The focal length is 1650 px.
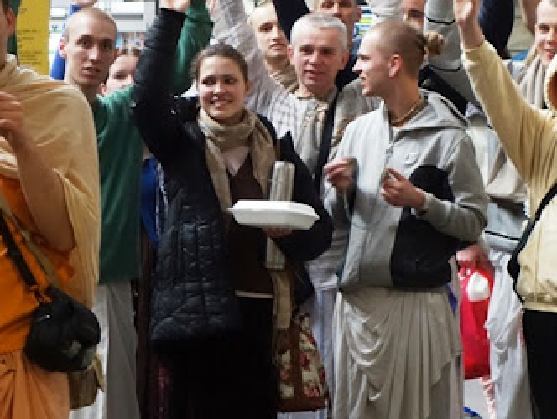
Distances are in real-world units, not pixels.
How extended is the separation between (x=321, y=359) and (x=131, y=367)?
66 cm

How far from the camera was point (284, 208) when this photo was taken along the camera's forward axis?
200 inches

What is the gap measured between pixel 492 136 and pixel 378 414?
1.34 m

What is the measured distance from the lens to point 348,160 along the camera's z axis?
5.52 metres

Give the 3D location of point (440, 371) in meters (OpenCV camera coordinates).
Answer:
(0.55, 0.55, 5.61)

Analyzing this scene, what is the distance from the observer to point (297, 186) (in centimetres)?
538

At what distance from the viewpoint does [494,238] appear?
6224mm

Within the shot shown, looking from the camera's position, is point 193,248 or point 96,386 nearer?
point 96,386

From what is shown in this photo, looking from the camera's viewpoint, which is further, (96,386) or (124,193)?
(124,193)

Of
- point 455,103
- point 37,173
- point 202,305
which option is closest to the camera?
point 37,173

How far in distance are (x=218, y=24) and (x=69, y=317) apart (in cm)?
241

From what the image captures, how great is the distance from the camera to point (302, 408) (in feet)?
17.5

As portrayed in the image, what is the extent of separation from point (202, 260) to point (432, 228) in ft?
2.66

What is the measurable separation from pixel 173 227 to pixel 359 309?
2.36 ft

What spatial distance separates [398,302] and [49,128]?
5.88 ft

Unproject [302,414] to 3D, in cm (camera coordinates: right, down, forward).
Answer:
(9, 74, 593)

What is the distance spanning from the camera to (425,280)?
5496 mm

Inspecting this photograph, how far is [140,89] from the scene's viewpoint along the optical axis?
17.4ft

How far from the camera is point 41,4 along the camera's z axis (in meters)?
6.02

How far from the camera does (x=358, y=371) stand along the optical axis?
5.58 meters

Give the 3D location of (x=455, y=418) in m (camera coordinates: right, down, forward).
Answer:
(0.65, 0.77, 6.07)

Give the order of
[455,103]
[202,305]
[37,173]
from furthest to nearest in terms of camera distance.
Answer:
[455,103] → [202,305] → [37,173]

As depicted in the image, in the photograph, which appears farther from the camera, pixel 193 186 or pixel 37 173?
pixel 193 186
